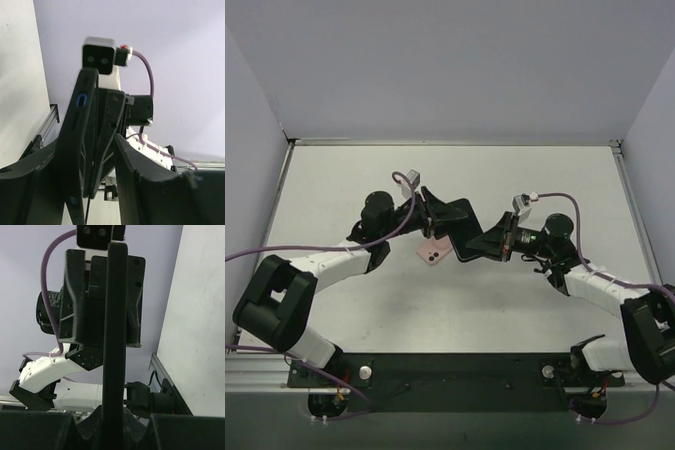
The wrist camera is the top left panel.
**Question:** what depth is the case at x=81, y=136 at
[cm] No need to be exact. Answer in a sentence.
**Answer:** The case at x=81, y=136 lies at roughly 9 cm from the camera.

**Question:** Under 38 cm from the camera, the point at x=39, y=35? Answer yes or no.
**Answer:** no

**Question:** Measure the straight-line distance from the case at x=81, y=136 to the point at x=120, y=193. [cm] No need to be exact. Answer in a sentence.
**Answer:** Measured in 3D, the distance from the case at x=81, y=136 to the point at x=120, y=193 is 4 cm.

